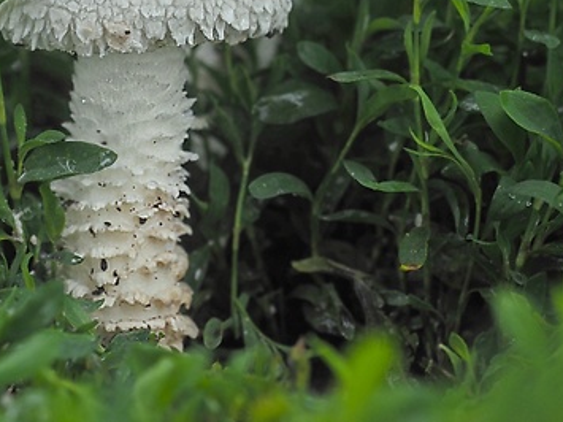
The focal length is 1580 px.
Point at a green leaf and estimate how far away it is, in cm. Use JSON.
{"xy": [10, 364], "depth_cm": 30.6}
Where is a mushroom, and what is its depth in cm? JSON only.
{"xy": [132, 56], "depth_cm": 41.1}
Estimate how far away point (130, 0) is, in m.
0.379
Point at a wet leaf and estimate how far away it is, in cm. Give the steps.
Location: (65, 161)
Edges: (22, 170), (113, 153)
Apparent size = √((113 - 22)² + (170 - 153)²) = 93 px
Real size ≈ 2.3 cm
Depth = focal length × real size / apparent size = 1580 × 2.3 / 93 = 39.1 cm
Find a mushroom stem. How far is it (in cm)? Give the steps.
Location: (130, 192)
Edges: (130, 53), (134, 329)
Apparent size = √((134 - 130)² + (329 - 53)²) = 276 px
Real size ≈ 7.4 cm
Depth = focal length × real size / apparent size = 1580 × 7.4 / 276 = 42.4 cm
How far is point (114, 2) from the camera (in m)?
0.379
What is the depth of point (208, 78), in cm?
49.4
